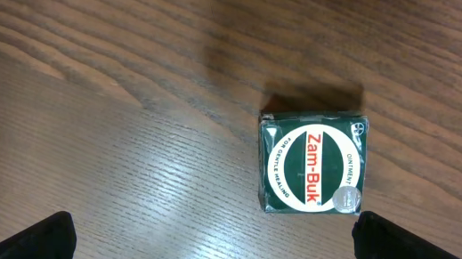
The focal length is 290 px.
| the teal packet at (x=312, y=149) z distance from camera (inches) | 6.9 |
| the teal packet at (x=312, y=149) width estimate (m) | 0.063 |
